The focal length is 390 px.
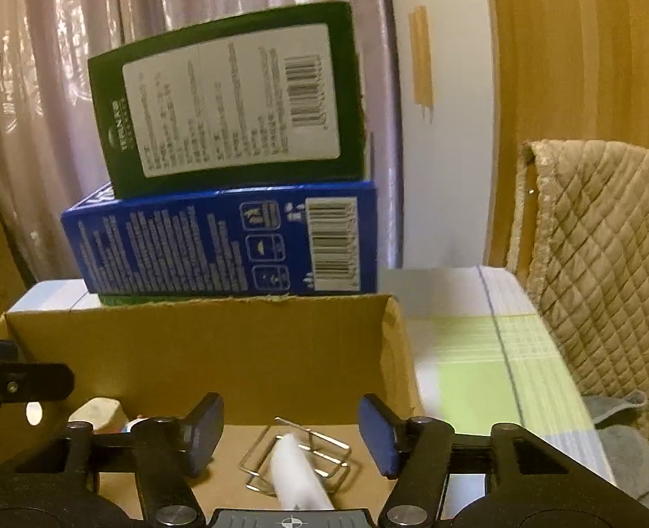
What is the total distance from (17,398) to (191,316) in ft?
0.46

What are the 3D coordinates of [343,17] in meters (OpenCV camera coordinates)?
(0.015, -0.156, 0.213)

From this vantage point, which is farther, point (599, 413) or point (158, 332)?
point (599, 413)

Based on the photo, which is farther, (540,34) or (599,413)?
(599,413)

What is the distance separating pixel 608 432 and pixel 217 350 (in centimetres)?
54.6

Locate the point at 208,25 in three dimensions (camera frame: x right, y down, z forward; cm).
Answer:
(-7.2, -16.2, 22.0)

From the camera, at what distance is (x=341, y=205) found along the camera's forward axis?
27.2 cm

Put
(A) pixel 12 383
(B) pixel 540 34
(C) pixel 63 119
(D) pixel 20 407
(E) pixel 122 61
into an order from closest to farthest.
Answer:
1. (A) pixel 12 383
2. (E) pixel 122 61
3. (D) pixel 20 407
4. (B) pixel 540 34
5. (C) pixel 63 119

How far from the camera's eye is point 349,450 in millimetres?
281

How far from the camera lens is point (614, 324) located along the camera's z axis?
465mm

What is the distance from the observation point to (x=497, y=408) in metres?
0.31

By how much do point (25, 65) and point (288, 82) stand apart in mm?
1561

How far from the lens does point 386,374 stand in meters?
0.23

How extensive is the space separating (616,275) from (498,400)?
29.1 centimetres

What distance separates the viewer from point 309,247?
0.955ft

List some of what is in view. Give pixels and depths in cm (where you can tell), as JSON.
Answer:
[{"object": "box", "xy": [198, 354], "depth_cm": 27.3}, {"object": "wire rack", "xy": [319, 454]}, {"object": "white tube", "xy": [295, 473], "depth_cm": 22.6}]

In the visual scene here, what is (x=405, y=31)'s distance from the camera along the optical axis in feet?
2.87

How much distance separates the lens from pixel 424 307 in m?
0.45
